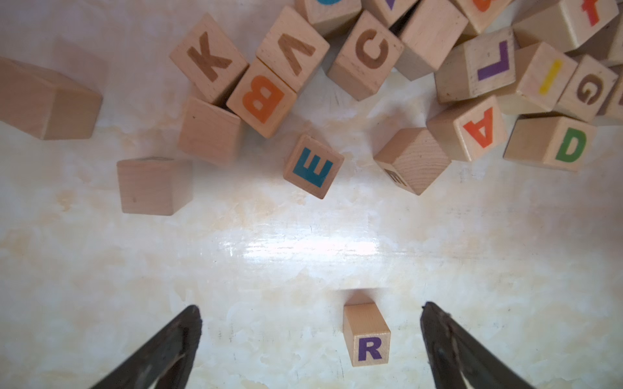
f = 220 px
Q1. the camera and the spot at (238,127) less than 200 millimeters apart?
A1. Yep

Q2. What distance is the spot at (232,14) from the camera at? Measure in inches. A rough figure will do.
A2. 5 inches.

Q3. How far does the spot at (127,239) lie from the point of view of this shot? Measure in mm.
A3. 162 millimeters or so.

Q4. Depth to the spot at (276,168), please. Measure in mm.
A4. 160 millimeters.

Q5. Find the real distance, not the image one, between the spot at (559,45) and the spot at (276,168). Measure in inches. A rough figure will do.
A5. That's roughly 8 inches.

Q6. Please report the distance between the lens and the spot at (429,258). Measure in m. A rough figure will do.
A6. Approximately 0.19 meters.

